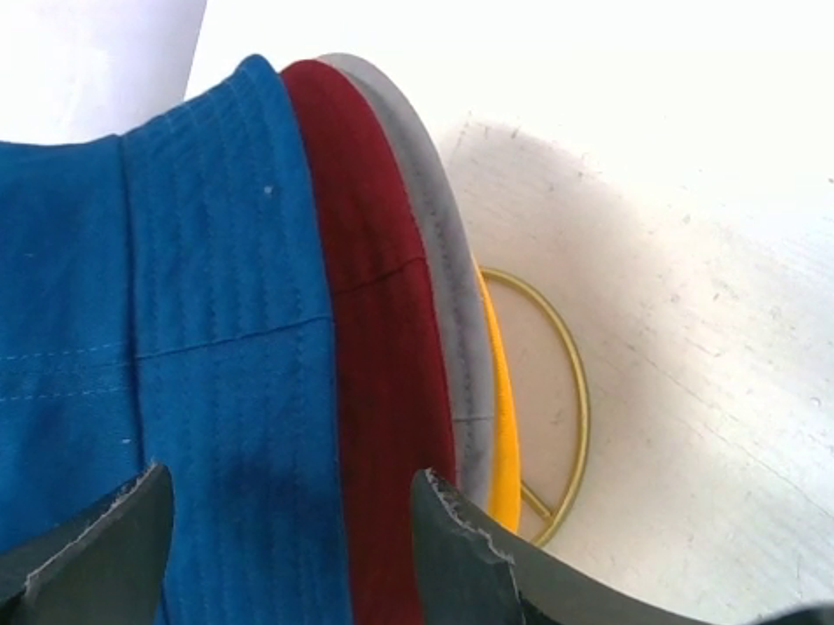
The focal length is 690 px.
Q1. If the blue hat at x=0, y=326 were spun around to face directly away from the dark red hat at x=395, y=412, which side of the picture would it be facing, right or left?
A1. Left.

Q2. Should an alarm that triggers when the blue hat at x=0, y=326 is right of the gripper in the camera view stay silent?
A2. Yes.

